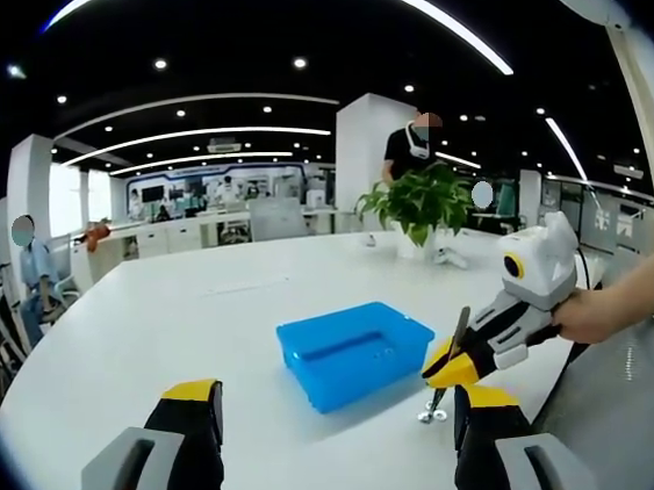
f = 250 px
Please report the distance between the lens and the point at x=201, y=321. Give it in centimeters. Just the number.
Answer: 40.5
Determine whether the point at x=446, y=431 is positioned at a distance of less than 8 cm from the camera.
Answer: no
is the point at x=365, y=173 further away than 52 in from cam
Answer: yes
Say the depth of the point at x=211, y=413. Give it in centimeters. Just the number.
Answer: 6.8
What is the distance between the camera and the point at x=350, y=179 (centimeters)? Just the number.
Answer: 340.0
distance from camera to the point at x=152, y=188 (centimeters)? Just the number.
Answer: 425.1
